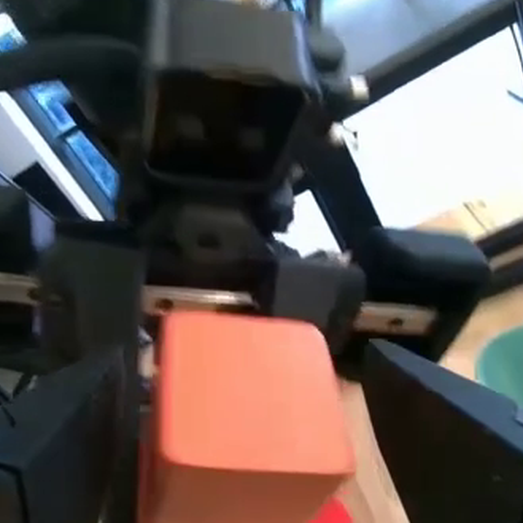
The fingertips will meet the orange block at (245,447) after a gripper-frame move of 0 cm to the left, 0 cm down and 2 cm back.
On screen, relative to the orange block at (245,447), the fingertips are higher.
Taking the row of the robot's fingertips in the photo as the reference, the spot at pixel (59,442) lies below it.
